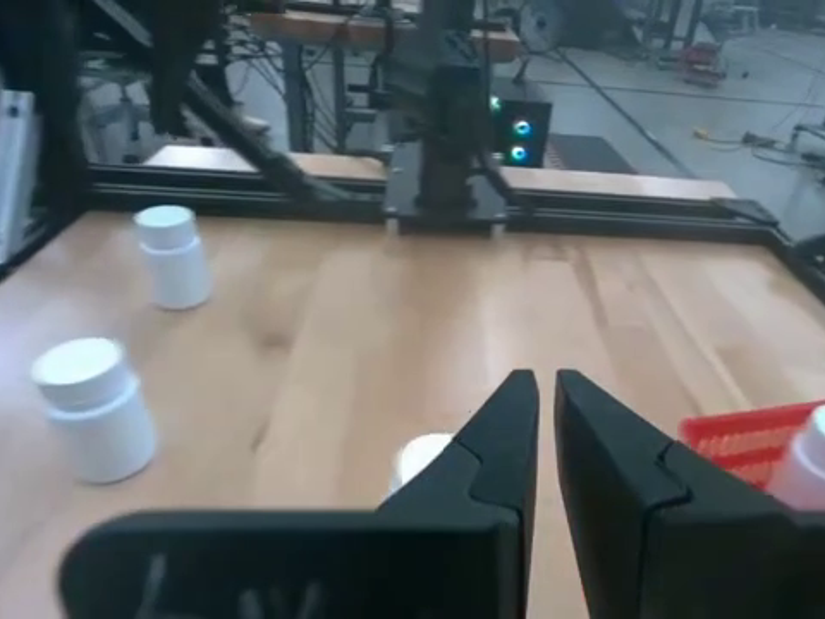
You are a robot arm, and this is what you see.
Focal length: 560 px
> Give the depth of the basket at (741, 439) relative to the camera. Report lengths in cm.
It's about 31.5 cm away.
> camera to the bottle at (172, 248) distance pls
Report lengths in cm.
It's 40.0 cm away.
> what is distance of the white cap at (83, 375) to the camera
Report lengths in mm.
It's about 263 mm away.
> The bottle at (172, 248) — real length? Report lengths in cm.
I'd put the bottle at (172, 248) at 7.8 cm.
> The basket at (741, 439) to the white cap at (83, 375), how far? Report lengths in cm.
It's about 34.5 cm.
